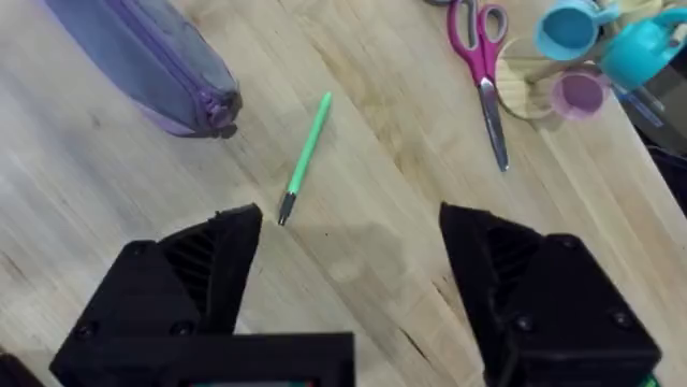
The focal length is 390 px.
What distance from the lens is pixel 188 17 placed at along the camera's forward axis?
1.233ft

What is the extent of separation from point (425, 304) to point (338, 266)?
110 mm

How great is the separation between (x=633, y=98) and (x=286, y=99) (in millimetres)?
1699

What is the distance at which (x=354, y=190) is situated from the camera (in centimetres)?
41.7

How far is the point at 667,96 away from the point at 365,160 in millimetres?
1708

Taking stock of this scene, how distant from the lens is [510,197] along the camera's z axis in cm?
47.1

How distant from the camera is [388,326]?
16.62 inches

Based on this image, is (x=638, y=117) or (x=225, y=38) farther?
(x=638, y=117)

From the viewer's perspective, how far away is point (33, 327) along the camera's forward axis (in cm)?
33.3

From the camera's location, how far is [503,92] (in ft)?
1.526

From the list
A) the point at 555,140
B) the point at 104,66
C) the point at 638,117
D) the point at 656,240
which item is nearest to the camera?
the point at 104,66

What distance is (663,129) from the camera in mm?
1563

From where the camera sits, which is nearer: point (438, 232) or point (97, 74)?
point (97, 74)

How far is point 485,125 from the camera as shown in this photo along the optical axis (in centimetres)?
46.5

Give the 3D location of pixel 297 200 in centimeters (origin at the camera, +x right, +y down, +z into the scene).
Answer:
(-5.1, 1.3, 40.0)

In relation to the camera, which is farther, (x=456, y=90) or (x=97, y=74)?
(x=456, y=90)

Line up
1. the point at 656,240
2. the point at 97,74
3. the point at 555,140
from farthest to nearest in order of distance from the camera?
the point at 656,240
the point at 555,140
the point at 97,74

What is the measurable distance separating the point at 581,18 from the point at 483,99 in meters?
0.122

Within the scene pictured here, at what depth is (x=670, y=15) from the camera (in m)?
0.299

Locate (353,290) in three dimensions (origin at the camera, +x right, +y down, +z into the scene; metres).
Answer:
(0.006, 0.108, 0.413)

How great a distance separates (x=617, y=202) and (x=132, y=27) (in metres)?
0.578

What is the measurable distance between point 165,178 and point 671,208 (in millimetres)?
646

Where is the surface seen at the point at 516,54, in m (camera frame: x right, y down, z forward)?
(0.203, -0.161, 0.472)
